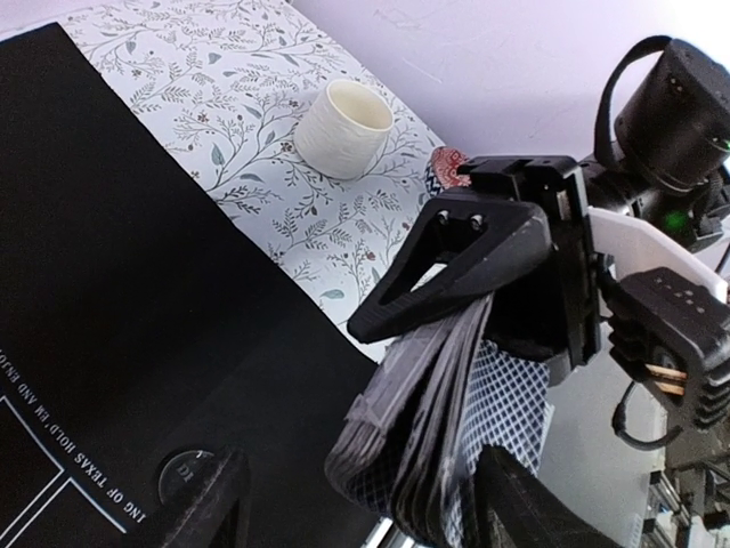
What's the depth of the surface at <112, 292> in this frame in mm? Digits only.
Answer: 268
More than 600 mm between the camera and the surface at <278, 385>? Answer yes or no.
Answer: no
depth of the surface at <347, 170> relative to the surface at <269, 361>, how much more
Use mm. Digits only.
Answer: 138
What's the 3D distance the surface at <286, 329> to the surface at <112, 292> in mm? Digits only.
Answer: 154
Tell me the distance between the camera and the surface at <403, 267>. Use mm. Digits only.
Answer: 154
What's the range from the camera to the surface at <286, 329> in mm? Digits only.
Answer: 336
